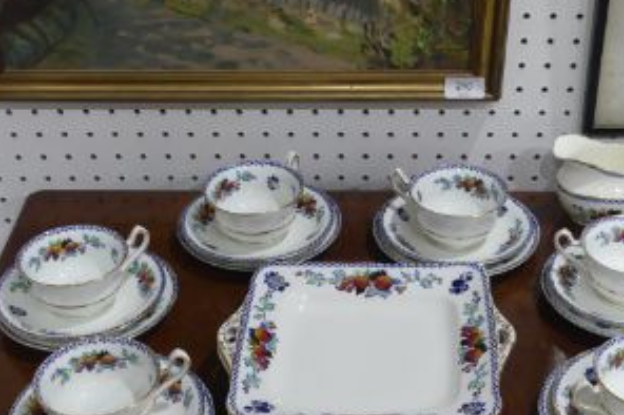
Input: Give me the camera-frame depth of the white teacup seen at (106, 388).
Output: 3.9 ft.
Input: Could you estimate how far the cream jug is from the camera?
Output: 4.4 ft.
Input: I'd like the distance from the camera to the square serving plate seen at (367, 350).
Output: 4.0 ft.
